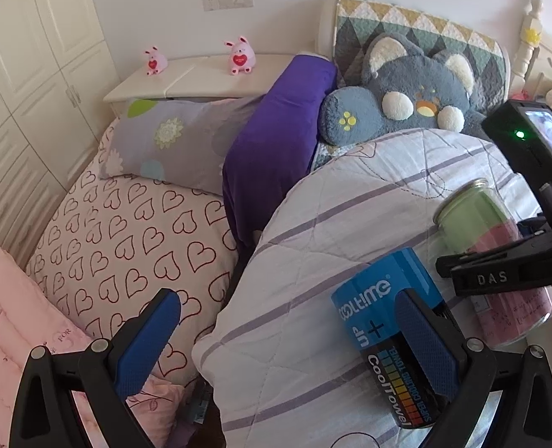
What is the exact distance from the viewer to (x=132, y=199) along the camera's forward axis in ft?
2.746

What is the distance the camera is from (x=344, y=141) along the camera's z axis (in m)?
0.698

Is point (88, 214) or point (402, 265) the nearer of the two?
point (402, 265)

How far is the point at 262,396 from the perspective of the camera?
152mm

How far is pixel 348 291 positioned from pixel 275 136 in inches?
17.12

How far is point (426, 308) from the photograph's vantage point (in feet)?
0.281

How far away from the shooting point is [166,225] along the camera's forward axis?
29.94 inches

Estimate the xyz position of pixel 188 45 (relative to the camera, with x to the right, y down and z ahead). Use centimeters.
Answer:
(-46.9, -92.7, 105.2)

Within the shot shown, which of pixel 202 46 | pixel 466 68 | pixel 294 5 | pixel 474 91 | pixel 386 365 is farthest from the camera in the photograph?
pixel 202 46

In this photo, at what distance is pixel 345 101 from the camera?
0.647 m

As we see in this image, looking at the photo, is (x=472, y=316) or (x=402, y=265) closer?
(x=402, y=265)

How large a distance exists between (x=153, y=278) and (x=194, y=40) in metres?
1.146

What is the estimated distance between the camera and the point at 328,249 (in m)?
0.210

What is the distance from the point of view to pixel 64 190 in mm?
1195

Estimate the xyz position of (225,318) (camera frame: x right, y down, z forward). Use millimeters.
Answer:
(-42, 79, 200)

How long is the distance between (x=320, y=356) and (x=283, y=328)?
0.034 meters

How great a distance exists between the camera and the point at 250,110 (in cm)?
75.7

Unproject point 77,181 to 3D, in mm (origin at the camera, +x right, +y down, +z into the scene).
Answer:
(-944, -191, 942)

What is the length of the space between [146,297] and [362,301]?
0.673 meters

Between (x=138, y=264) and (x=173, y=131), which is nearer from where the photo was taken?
(x=138, y=264)

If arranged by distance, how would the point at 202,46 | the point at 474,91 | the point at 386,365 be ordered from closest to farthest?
the point at 386,365, the point at 474,91, the point at 202,46

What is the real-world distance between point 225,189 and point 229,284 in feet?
0.853

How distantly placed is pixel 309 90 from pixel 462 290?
0.638m
